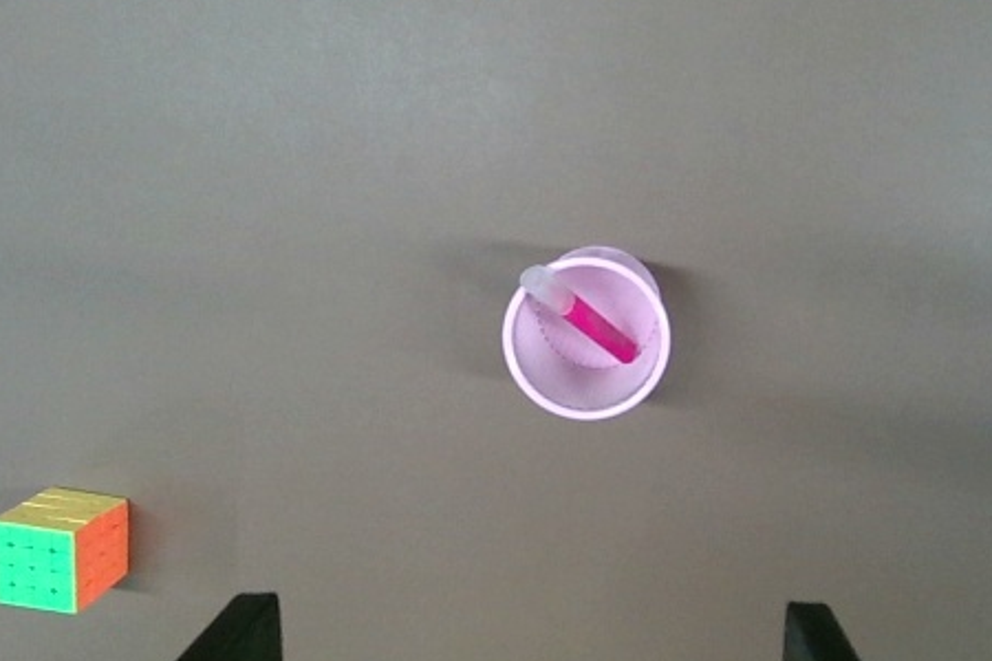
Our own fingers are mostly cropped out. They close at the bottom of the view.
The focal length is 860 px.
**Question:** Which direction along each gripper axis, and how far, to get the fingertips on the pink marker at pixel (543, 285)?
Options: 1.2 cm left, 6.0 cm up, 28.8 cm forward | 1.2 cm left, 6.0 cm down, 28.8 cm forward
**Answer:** 1.2 cm left, 6.0 cm up, 28.8 cm forward

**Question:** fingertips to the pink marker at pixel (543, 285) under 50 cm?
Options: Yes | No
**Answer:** Yes

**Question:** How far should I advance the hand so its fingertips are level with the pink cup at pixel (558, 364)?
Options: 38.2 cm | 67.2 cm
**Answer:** 38.2 cm

